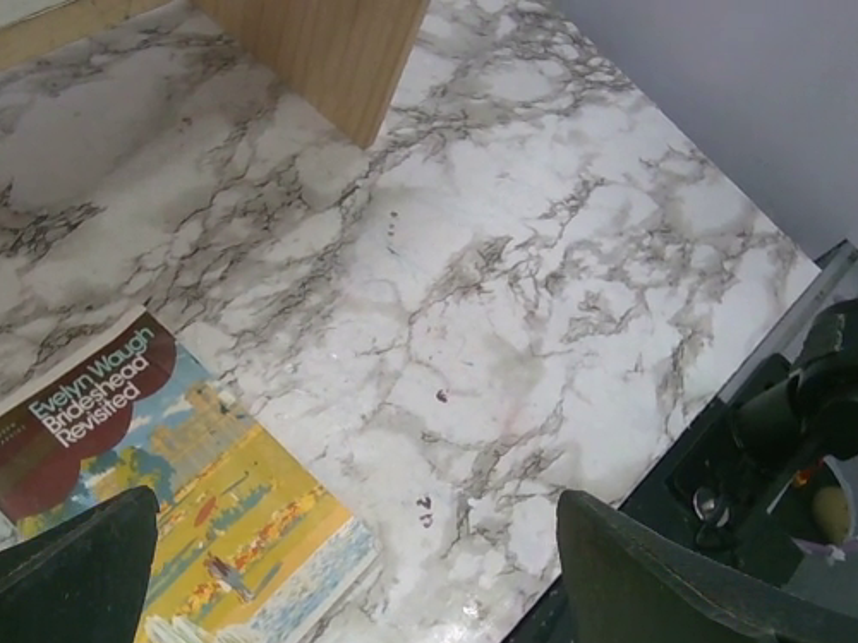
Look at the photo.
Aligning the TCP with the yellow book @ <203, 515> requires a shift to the left.
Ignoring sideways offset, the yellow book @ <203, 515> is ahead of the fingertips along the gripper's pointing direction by 11 cm.
